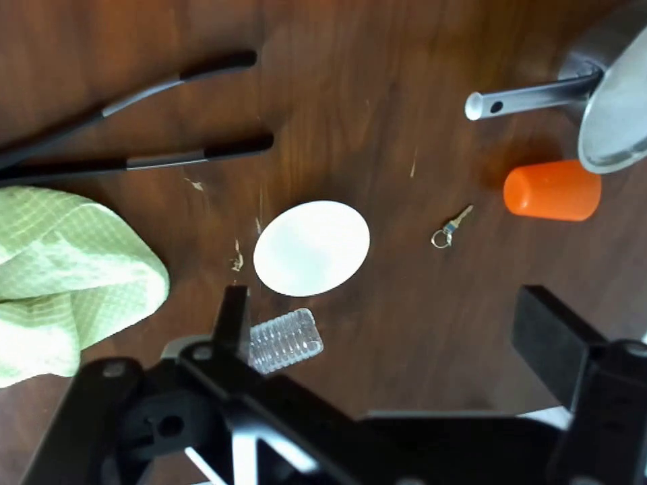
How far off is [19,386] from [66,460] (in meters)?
0.658

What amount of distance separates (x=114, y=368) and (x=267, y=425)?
39mm

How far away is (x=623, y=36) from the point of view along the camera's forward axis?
48.5cm

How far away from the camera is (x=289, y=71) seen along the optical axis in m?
0.472

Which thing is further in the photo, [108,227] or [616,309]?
[616,309]

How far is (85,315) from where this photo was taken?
0.555 meters

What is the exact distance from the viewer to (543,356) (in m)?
0.147

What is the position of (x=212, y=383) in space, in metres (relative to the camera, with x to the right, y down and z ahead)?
(-0.023, 0.030, 0.102)

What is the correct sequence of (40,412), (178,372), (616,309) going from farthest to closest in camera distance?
(616,309) > (40,412) > (178,372)

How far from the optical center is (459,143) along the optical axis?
0.583 meters

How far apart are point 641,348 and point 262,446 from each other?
9.0 cm

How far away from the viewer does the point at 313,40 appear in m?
0.462

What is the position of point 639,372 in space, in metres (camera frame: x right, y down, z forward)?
(0.067, 0.028, 0.109)

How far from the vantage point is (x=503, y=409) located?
3.374ft

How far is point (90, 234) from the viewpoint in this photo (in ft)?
1.613

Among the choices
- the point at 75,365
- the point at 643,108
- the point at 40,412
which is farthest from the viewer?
the point at 40,412

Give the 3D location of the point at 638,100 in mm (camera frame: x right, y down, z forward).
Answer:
(293, -133, 483)

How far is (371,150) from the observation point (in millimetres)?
552

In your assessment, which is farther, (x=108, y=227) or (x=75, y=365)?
(x=75, y=365)

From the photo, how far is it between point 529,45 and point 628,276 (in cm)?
50.9

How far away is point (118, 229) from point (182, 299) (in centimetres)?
13.3

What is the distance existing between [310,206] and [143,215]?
0.586ft

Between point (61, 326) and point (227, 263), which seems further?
point (227, 263)
